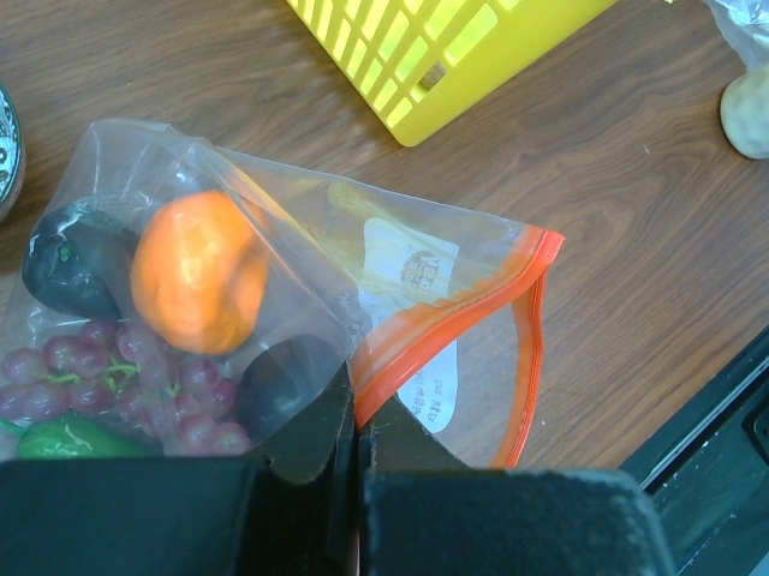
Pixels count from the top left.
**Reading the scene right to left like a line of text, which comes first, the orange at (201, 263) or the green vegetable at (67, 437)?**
The orange

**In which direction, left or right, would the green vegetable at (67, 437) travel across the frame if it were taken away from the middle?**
Left

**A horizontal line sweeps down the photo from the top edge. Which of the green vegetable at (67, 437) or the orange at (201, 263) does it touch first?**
The orange

